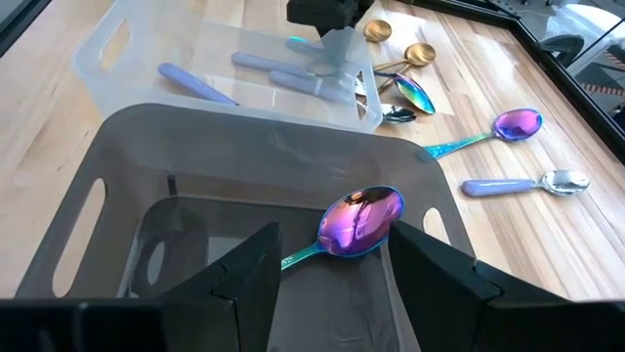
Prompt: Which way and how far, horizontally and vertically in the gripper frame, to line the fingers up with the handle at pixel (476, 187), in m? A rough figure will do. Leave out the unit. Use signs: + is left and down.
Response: [-0.15, 0.06]

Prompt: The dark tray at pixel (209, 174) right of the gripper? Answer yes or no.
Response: No

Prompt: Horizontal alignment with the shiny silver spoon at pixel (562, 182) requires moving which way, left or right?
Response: right

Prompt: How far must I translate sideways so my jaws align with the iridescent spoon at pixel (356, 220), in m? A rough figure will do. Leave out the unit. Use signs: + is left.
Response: -0.02

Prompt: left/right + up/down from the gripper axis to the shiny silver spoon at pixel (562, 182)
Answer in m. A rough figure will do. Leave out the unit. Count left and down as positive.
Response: [-0.27, 0.07]

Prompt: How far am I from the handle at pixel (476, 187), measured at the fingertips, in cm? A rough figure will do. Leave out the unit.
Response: 26

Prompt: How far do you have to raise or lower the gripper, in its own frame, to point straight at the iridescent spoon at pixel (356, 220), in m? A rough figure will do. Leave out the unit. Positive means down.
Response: 0.04

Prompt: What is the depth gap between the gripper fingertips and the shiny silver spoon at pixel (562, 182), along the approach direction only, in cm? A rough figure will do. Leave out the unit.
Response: 23

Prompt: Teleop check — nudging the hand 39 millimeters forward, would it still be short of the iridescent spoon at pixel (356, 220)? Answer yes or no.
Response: Yes

